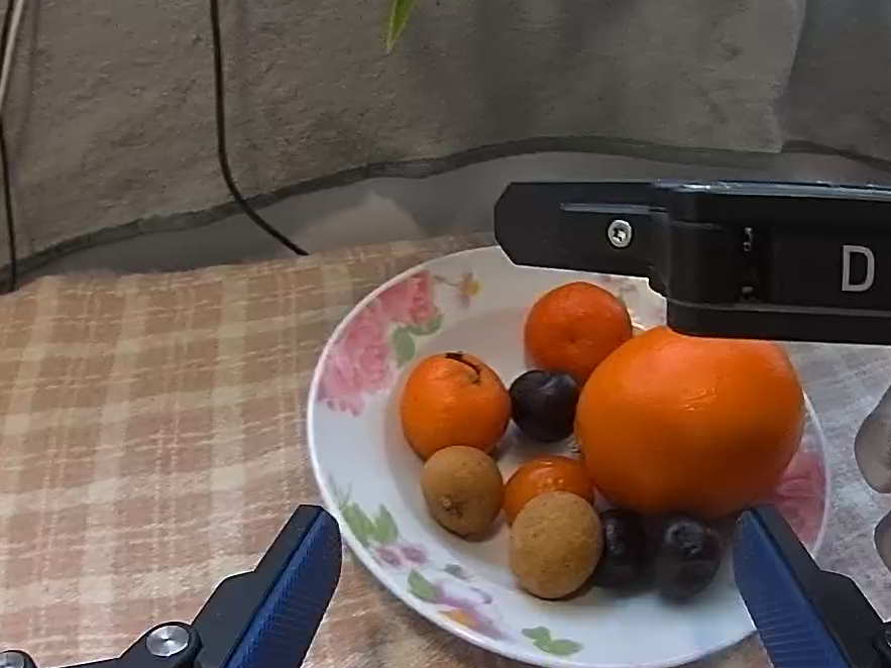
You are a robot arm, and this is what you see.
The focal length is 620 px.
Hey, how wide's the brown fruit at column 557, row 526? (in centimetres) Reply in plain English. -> About 2.5 cm.
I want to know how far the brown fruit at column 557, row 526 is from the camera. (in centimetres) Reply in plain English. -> 16.2 cm.
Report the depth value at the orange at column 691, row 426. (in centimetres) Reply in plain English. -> Somewhere near 17.2 cm.
